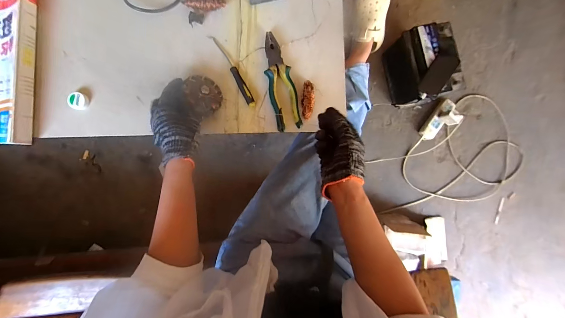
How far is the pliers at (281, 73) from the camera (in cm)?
49.7
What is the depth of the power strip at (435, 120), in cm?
96.8
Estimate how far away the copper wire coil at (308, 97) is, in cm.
50.2
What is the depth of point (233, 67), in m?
0.487
